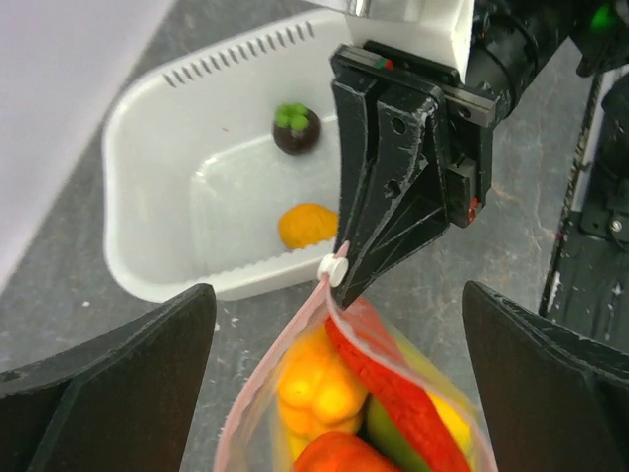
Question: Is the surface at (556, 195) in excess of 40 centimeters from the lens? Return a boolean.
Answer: True

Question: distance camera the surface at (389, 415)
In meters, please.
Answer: 0.244 meters.

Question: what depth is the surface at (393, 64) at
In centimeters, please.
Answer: 18.7 centimeters.

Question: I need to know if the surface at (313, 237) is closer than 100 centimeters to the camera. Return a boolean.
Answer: True

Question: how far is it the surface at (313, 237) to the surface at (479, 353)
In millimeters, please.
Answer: 375 millimeters.

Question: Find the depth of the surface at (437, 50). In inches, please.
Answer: 6.5 inches.

